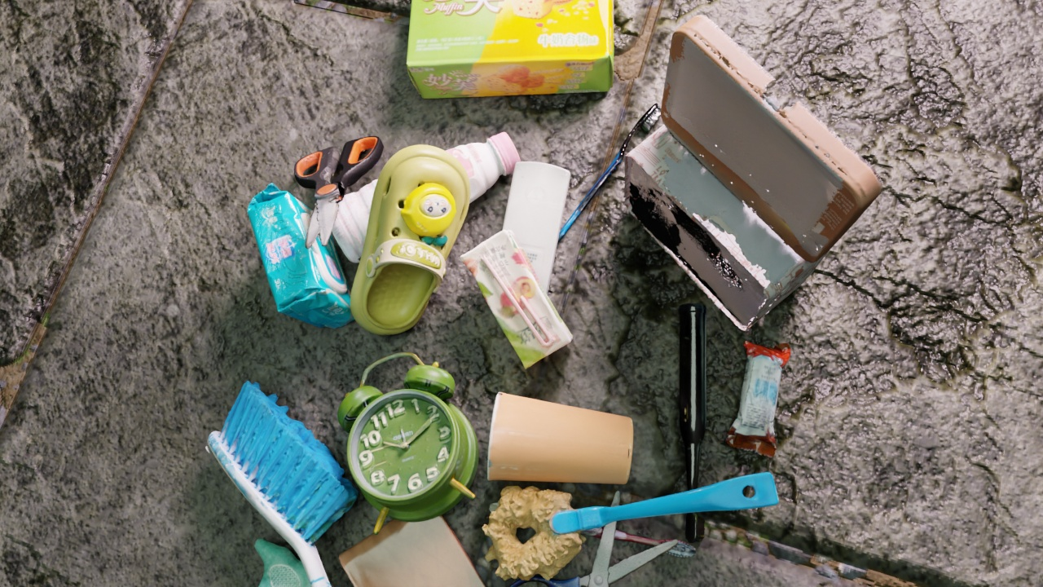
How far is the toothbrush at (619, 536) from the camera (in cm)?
66.6
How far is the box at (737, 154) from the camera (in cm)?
60.7
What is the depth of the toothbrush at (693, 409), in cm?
67.7
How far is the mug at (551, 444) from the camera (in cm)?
66.5
